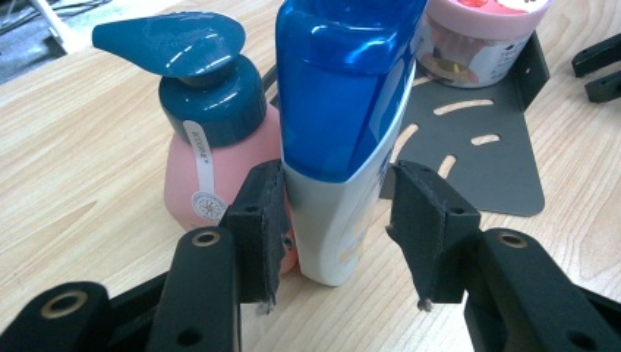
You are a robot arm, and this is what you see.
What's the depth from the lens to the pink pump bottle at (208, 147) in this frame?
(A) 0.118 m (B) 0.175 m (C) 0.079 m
A
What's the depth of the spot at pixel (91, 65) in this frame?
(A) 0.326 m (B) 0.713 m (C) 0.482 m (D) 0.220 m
A
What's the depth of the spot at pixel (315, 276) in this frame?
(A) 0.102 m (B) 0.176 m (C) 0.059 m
B
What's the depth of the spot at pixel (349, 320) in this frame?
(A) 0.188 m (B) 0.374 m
A
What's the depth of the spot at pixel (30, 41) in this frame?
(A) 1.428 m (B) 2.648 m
A
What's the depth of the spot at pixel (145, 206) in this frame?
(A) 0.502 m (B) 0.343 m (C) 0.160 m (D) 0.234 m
D
